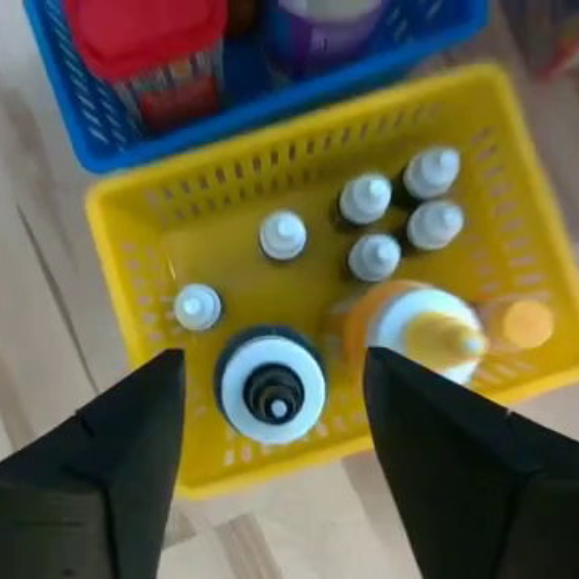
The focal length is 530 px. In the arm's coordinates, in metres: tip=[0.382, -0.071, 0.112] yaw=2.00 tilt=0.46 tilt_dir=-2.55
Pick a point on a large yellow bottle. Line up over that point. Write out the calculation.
Large yellow bottle: pixel (418, 328)
Going straight down, the gripper lands at: (286, 369)
Error right in the picture ≈ 0.033 m
Error up in the picture ≈ 0.010 m
Picture right, in the arm's axes = (cos(yaw), sin(yaw)) = (cos(2.00), sin(2.00)) = (-0.416, 0.909)
Picture up, in the arm's axes = (-sin(yaw), cos(yaw)) = (-0.909, -0.416)
Move = error right × picture right + error up × picture up = 0.033 × (-0.416, 0.909) + 0.010 × (-0.909, -0.416) = (-0.023, 0.026) m
New position = tip + move = (0.382, -0.071) + (-0.023, 0.026) = (0.359, -0.045) m
Length of the move = √((-0.023)² + 0.026²) = 0.035 m
Already lined up (within 0.02 m)? 0.035 ≥ 0.02, so no
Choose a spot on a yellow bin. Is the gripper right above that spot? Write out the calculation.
Yellow bin: pixel (206, 242)
Going straight down, the gripper lands at: (286, 369)
Error right in the picture ≈ -0.033 m
Error up in the picture ≈ 0.050 m
Picture right, in the arm's axes = (cos(yaw), sin(yaw)) = (cos(2.00), sin(2.00)) = (-0.416, 0.909)
Picture up, in the arm's axes = (-sin(yaw), cos(yaw)) = (-0.909, -0.416)
Move = error right × picture right + error up × picture up = -0.033 × (-0.416, 0.909) + 0.050 × (-0.909, -0.416) = (-0.032, -0.051) m
New position = tip + move = (0.382, -0.071) + (-0.032, -0.051) = (0.350, -0.122) m
Length of the move = √((-0.032)² + (-0.051)²) = 0.060 m
Lined up (within 0.02 m)? 0.060 ≥ 0.02, so no
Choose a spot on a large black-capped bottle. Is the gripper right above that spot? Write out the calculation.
Large black-capped bottle: pixel (274, 391)
Going straight down, the gripper lands at: (286, 369)
Error right in the picture ≈ -0.002 m
Error up in the picture ≈ -0.005 m
Picture right, in the arm's axes = (cos(yaw), sin(yaw)) = (cos(2.00), sin(2.00)) = (-0.416, 0.909)
Picture up, in the arm's axes = (-sin(yaw), cos(yaw)) = (-0.909, -0.416)
Move = error right × picture right + error up × picture up = -0.002 × (-0.416, 0.909) + (-0.005) × (-0.909, -0.416) = (0.005, 0.000) m
New position = tip + move = (0.382, -0.071) + (0.005, 0.000) = (0.387, -0.071) m
Length of the move = √(0.005² + 0.000²) = 0.005 m
Lined up (within 0.02 m)? 0.005 < 0.02, so yes
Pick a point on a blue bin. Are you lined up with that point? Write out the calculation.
Blue bin: pixel (206, 131)
Going straight down, the gripper lands at: (286, 369)
Error right in the picture ≈ -0.027 m
Error up in the picture ≈ 0.078 m
Picture right, in the arm's axes = (cos(yaw), sin(yaw)) = (cos(2.00), sin(2.00)) = (-0.416, 0.909)
Picture up, in the arm's axes = (-sin(yaw), cos(yaw)) = (-0.909, -0.416)
Move = error right × picture right + error up × picture up = -0.027 × (-0.416, 0.909) + 0.078 × (-0.909, -0.416) = (-0.060, -0.057) m
New position = tip + move = (0.382, -0.071) + (-0.060, -0.057) = (0.322, -0.128) m
Length of the move = √((-0.060)² + (-0.057)²) = 0.083 m
Lined up (within 0.02 m)? 0.083 ≥ 0.02, so no
